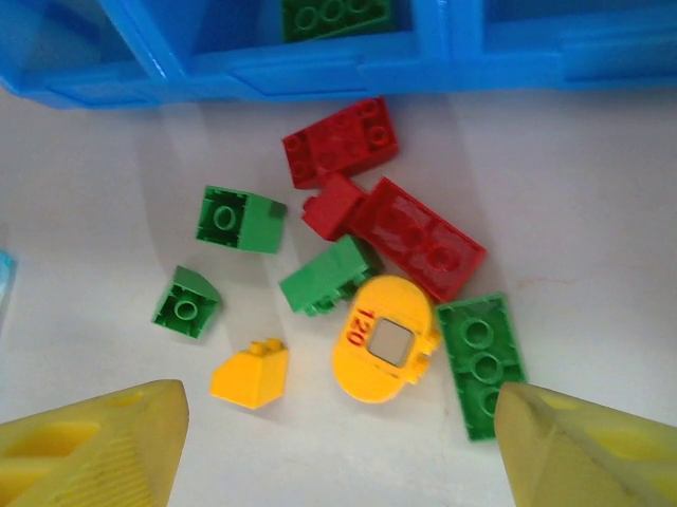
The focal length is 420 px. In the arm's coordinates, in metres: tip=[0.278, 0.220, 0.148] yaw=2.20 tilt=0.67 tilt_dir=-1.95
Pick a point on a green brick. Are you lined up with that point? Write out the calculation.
Green brick: at (478, 333)
Where the gripper would land if lowered straight down: (429, 345)
Gap right in the picture ≈ 0.021 m
Gap up in the picture ≈ 0.006 m
Picture right, in the arm's axes = (cos(yaw), sin(yaw)) = (cos(2.20), sin(2.20)) = (-0.589, 0.808)
Picture up, in the arm's axes = (-sin(yaw), cos(yaw)) = (-0.808, -0.589)
Move = gap right × picture right + gap up × picture up = 0.021 × (-0.589, 0.808) + 0.006 × (-0.808, -0.589) = (-0.017, 0.013) m
New position = tip + move = (0.278, 0.220) + (-0.017, 0.013) = (0.261, 0.233) m
Length of the move = √((-0.017)² + 0.013²) = 0.021 m
Lined up (within 0.02 m)? 0.021 ≥ 0.02, so no
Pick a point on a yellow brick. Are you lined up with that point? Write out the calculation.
Yellow brick: at (248, 380)
Where the gripper would land if lowered straight down: (429, 345)
Gap right in the picture ≈ -0.099 m
Gap up in the picture ≈ -0.026 m
Picture right, in the arm's axes = (cos(yaw), sin(yaw)) = (cos(2.20), sin(2.20)) = (-0.589, 0.808)
Picture up, in the arm's axes = (-sin(yaw), cos(yaw)) = (-0.808, -0.589)
Move = gap right × picture right + gap up × picture up = -0.099 × (-0.589, 0.808) + (-0.026) × (-0.808, -0.589) = (0.079, -0.065) m
New position = tip + move = (0.278, 0.220) + (0.079, -0.065) = (0.357, 0.155) m
Length of the move = √(0.079² + (-0.065)²) = 0.102 m
Lined up (within 0.02 m)? 0.102 ≥ 0.02, so no
